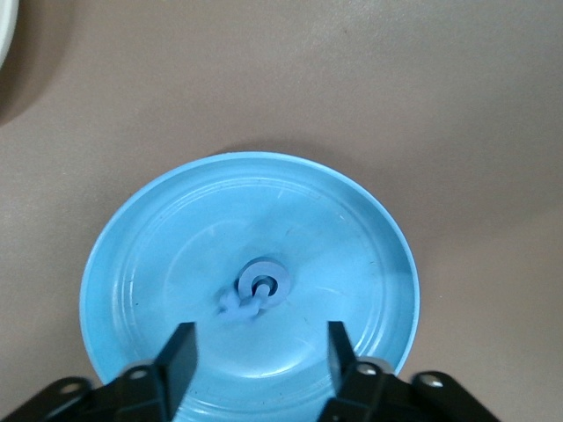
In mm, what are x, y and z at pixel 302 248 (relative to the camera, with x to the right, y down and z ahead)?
(12, 22, 211)

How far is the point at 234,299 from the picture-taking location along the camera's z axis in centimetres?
21.2

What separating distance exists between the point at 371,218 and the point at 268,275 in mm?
71

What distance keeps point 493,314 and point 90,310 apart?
26.7cm

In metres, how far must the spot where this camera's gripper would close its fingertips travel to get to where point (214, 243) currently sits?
0.066

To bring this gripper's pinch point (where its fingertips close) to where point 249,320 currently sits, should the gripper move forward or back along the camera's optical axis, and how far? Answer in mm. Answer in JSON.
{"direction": "forward", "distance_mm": 55}

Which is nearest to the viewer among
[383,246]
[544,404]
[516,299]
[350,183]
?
[350,183]

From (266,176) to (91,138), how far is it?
103 mm

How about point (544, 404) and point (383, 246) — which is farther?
point (544, 404)

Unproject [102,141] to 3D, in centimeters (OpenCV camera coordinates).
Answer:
(-10.4, -4.1, 19.4)

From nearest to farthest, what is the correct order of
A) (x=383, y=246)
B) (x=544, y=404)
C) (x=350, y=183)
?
1. (x=350, y=183)
2. (x=383, y=246)
3. (x=544, y=404)

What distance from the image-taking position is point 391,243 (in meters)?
0.202

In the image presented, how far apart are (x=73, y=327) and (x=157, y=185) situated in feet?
0.399

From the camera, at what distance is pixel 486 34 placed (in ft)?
0.641

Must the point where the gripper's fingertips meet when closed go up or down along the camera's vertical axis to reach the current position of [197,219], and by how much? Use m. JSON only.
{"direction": "up", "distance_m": 0.056}

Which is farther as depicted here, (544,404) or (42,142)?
(544,404)

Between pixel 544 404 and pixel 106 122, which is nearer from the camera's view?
pixel 106 122

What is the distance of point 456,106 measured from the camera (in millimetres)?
204

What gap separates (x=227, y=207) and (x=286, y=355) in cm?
10.8

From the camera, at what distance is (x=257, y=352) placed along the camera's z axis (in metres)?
0.224

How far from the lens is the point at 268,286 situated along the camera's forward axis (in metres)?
0.211

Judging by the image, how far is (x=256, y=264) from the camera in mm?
207

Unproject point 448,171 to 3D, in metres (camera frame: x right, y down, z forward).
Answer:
(0.104, -0.026, 0.215)

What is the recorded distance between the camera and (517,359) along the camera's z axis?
25.6 cm

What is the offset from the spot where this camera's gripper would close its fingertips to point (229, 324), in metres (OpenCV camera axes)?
(-0.024, 0.012, 0.054)

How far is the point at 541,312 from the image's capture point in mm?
247

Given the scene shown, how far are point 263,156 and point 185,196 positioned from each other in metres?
0.051
